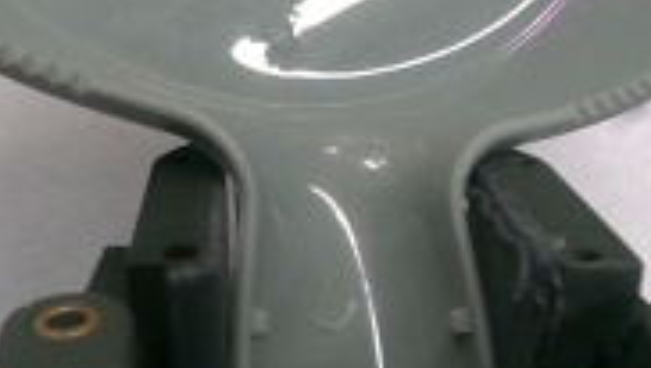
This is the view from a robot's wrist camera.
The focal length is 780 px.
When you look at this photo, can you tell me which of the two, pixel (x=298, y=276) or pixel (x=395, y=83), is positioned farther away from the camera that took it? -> pixel (x=395, y=83)
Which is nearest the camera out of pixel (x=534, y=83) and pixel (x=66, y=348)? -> pixel (x=66, y=348)
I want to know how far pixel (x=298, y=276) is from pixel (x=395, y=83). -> 4.1 cm
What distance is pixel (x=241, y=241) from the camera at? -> 9.1 cm
